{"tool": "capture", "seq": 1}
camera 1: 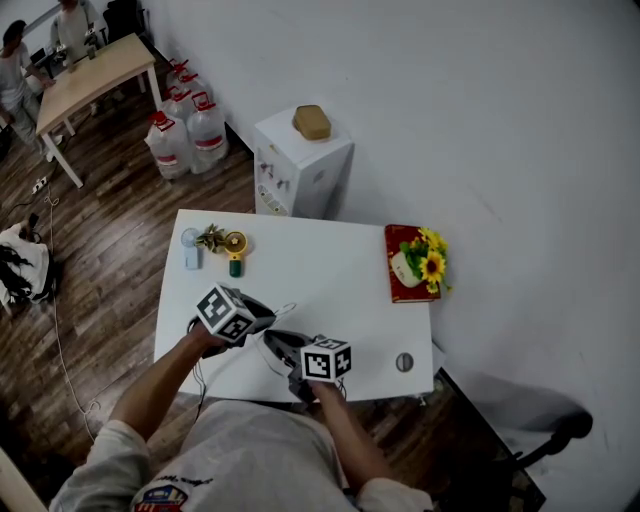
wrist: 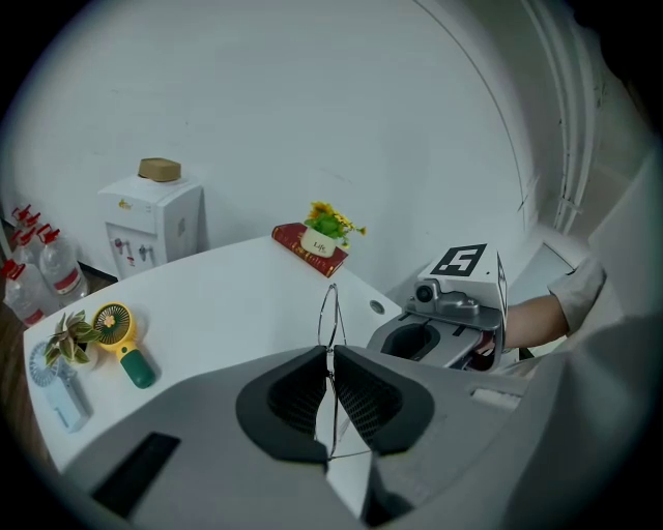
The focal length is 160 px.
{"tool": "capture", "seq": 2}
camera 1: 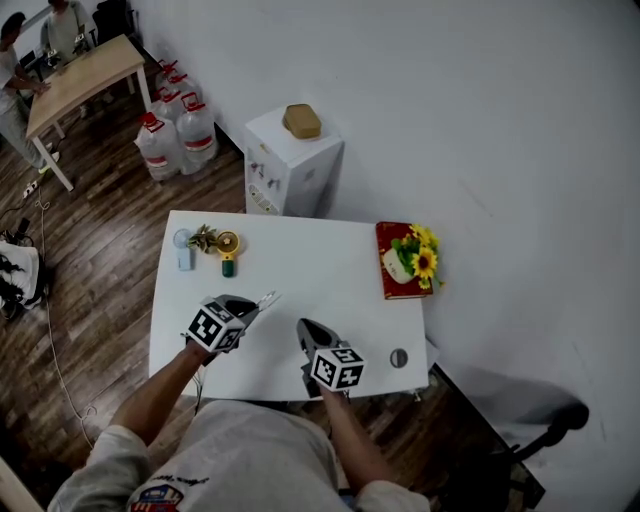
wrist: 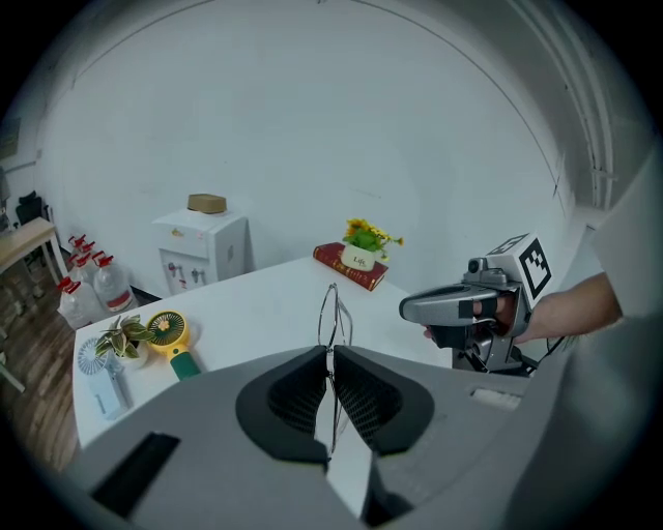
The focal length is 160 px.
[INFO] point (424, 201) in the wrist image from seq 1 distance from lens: 82.4 centimetres.
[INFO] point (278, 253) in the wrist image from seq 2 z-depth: 80.0 centimetres.
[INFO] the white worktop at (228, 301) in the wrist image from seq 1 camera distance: 30.2 centimetres.
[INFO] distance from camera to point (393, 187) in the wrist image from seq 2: 68.4 centimetres.
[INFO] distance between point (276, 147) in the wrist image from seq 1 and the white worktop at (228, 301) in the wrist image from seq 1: 59.1 centimetres.
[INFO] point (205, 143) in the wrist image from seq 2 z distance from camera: 49.7 centimetres.
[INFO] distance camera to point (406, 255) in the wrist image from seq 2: 86.9 centimetres.
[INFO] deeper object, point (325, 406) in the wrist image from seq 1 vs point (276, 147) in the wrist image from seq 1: Point (276, 147) in the wrist image from seq 1.
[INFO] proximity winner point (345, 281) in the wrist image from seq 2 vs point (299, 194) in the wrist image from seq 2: Point (345, 281) in the wrist image from seq 2.
